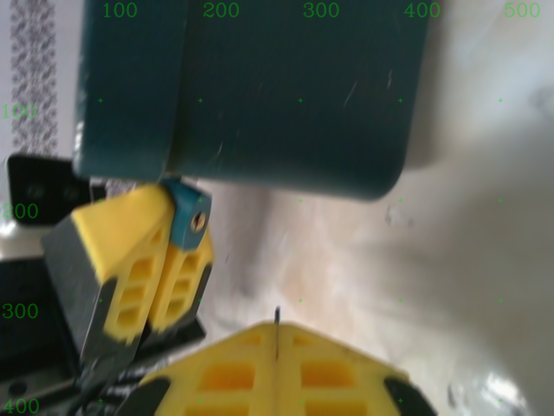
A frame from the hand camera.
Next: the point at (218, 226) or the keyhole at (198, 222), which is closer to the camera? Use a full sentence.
From the camera's viewpoint, the closer of the point at (218, 226) and the keyhole at (198, 222) is the keyhole at (198, 222).
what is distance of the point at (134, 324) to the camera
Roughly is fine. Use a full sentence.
In camera coordinates, the point at (134, 324) has a depth of 0.14 m.
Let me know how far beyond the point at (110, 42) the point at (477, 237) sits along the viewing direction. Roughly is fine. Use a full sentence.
Relative to the camera, the point at (477, 237) is deeper than the point at (110, 42) by 0.02 m.
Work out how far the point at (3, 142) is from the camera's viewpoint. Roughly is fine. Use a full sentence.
From the viewpoint of this photo, the point at (3, 142) is 0.62 m away.
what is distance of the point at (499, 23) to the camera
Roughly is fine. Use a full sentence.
The point at (499, 23) sits 0.08 m from the camera.
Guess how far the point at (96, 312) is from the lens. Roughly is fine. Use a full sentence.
The range from the camera to the point at (96, 312) is 0.12 m.
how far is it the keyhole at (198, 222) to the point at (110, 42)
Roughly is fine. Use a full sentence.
The keyhole at (198, 222) and the point at (110, 42) sit about 0.08 m from each other.
